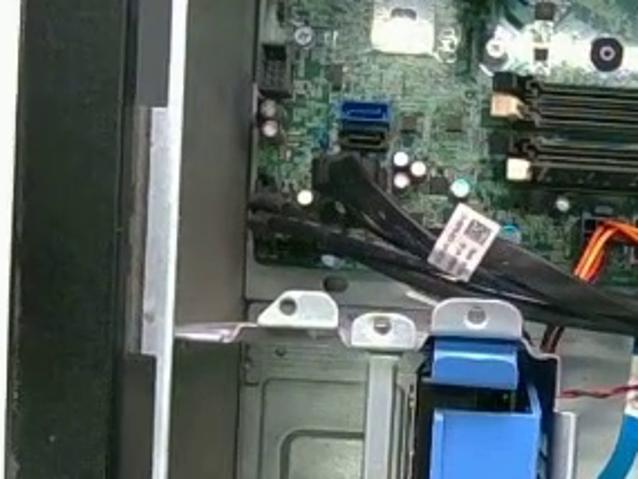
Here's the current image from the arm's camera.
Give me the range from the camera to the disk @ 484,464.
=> About 16.7 cm
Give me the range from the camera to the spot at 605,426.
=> About 31.4 cm
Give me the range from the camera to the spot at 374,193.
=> About 26.0 cm
